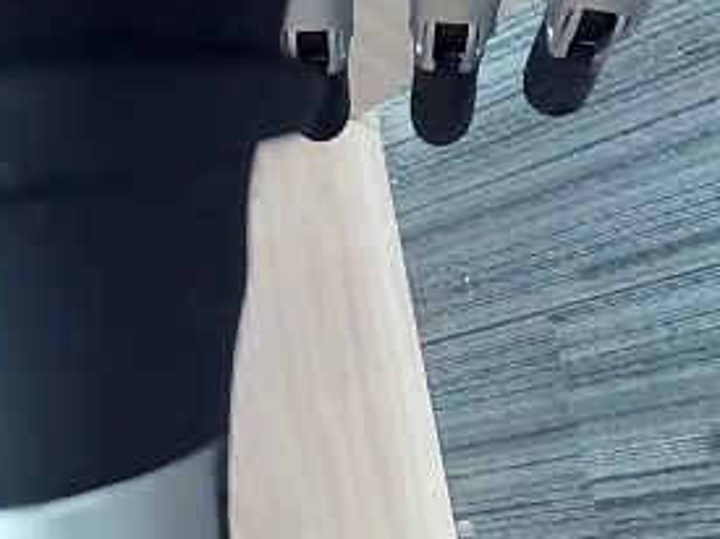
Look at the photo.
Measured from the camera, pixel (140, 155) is 5.7 cm away.
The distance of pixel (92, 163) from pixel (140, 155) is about 0.3 cm.
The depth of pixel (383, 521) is 63.1 cm.
